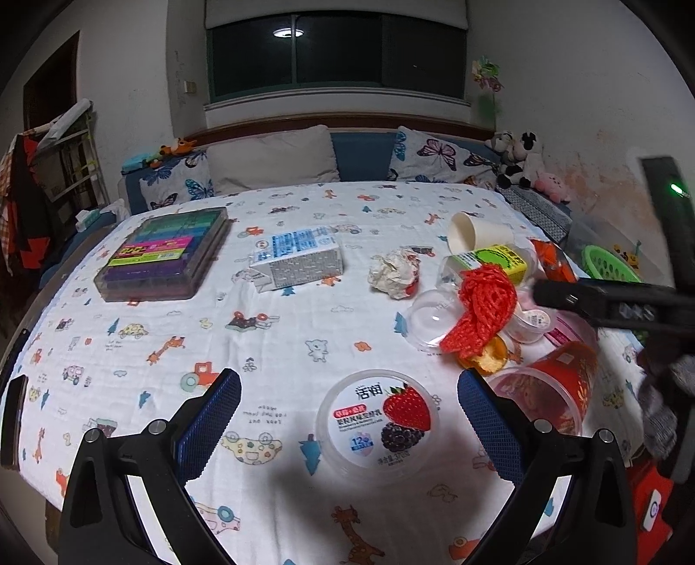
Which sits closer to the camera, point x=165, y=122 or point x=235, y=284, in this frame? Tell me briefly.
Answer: Point x=235, y=284, I think.
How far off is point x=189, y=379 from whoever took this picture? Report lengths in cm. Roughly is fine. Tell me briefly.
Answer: Its depth is about 21 centimetres.
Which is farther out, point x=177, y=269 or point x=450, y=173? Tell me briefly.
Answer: It's point x=450, y=173.
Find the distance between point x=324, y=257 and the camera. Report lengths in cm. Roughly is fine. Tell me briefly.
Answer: Estimated at 31 centimetres.
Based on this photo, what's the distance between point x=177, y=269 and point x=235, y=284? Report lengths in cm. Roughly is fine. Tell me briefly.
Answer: Around 8 centimetres.
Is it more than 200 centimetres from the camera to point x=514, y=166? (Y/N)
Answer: N
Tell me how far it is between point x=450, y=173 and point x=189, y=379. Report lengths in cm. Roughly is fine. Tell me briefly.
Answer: Best guess: 134 centimetres.
